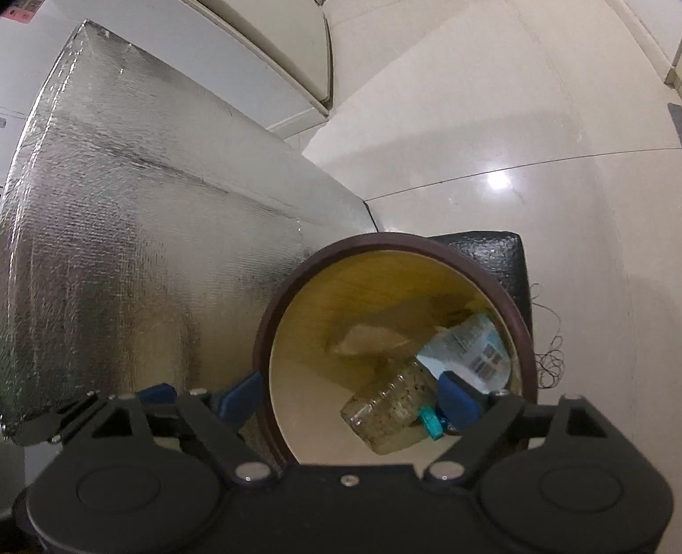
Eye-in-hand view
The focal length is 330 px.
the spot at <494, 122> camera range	0.702 meters
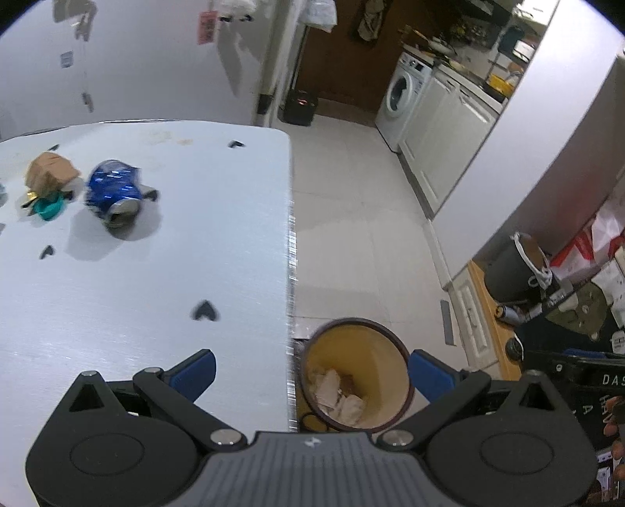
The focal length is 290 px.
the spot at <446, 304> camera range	1.409 meters
